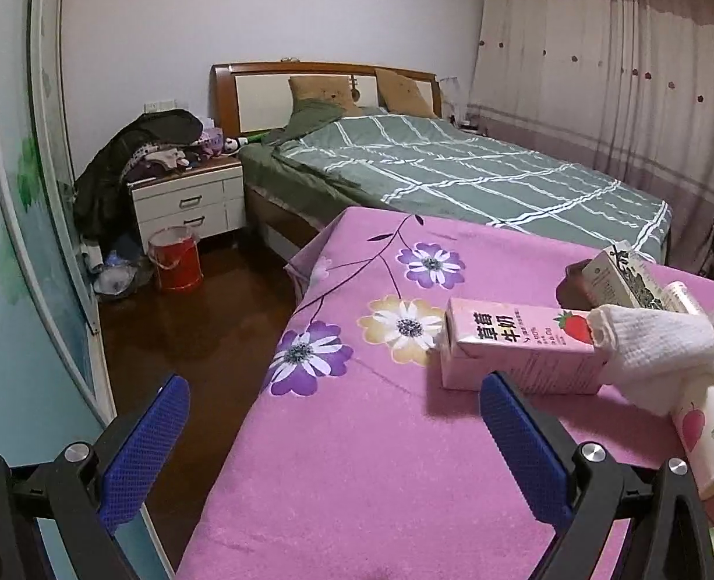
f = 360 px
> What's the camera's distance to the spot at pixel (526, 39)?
2.38 metres
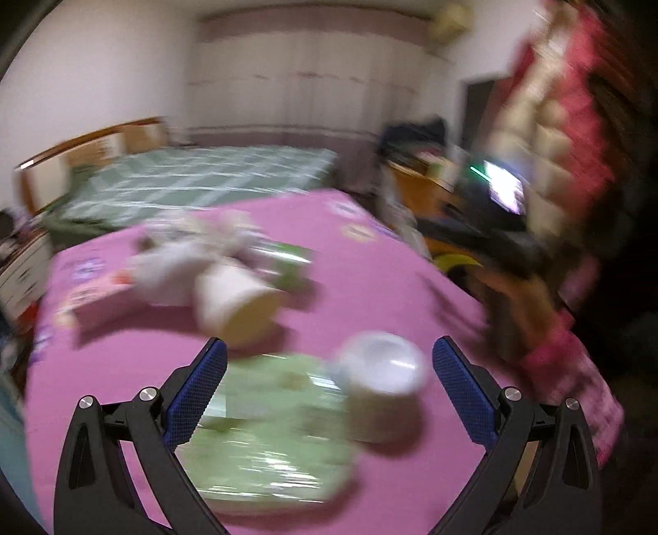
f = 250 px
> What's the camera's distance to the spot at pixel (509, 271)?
0.21 metres
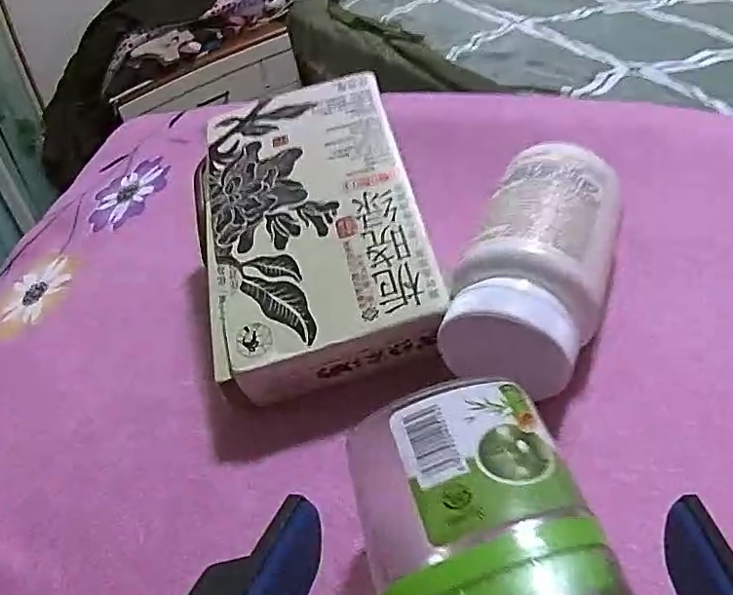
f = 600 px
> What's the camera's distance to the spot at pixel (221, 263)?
0.20 metres
